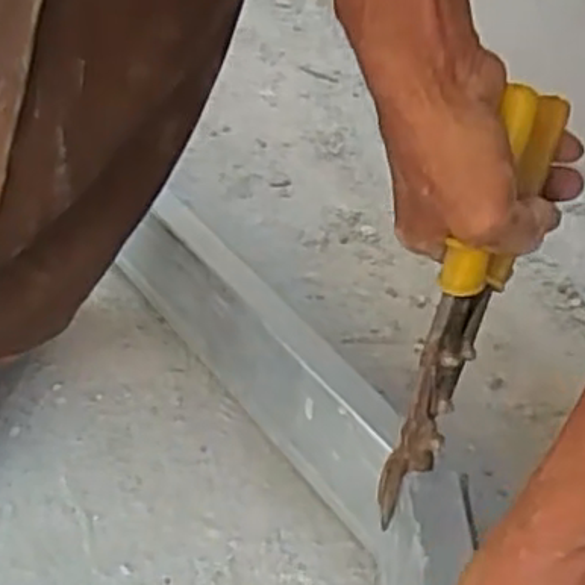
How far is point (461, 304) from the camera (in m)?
0.452
